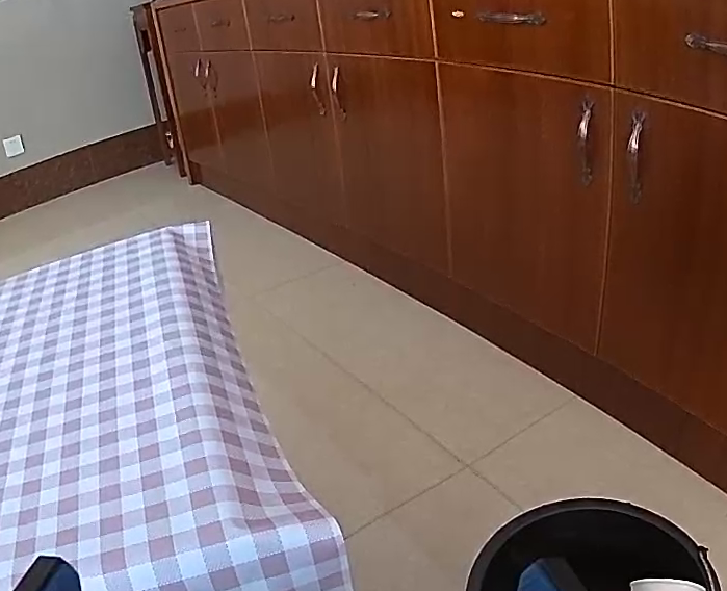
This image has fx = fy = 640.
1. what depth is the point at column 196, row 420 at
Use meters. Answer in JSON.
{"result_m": 0.414}
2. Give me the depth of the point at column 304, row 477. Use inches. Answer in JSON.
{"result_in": 39.0}
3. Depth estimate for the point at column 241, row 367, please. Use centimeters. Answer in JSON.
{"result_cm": 52.5}
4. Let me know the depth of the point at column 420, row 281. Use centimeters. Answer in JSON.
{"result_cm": 141.5}
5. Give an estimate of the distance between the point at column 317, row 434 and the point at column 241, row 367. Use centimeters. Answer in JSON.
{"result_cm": 58.6}
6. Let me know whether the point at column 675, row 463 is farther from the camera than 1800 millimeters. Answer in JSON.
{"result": false}
